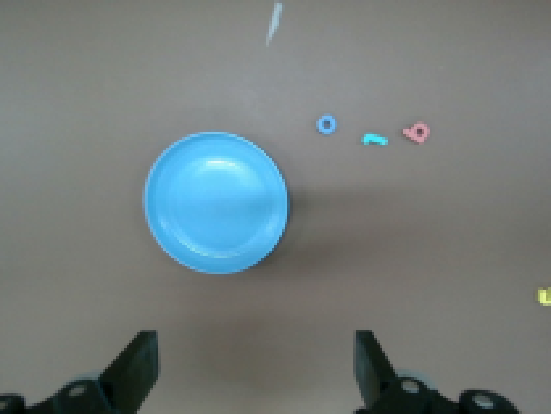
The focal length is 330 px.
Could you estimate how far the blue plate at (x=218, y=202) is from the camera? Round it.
19 in.
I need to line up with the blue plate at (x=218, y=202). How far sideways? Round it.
3 in to the left.
